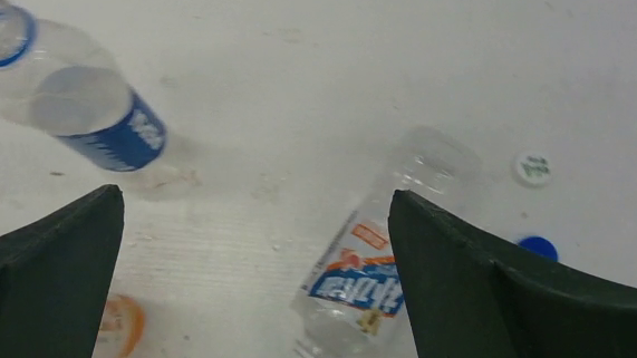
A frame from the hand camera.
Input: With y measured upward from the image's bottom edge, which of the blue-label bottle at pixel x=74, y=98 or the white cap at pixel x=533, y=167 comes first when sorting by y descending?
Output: The blue-label bottle.
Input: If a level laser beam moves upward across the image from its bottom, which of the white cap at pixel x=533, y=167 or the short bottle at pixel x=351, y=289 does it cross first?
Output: The short bottle.
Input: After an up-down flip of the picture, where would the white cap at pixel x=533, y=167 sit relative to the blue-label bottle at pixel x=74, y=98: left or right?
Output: Right.
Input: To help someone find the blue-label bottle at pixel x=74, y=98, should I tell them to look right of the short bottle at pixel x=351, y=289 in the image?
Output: No.
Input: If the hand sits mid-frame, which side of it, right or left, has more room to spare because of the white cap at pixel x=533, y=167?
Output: Left.
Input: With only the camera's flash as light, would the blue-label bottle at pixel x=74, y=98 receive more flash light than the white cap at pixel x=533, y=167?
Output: Yes.
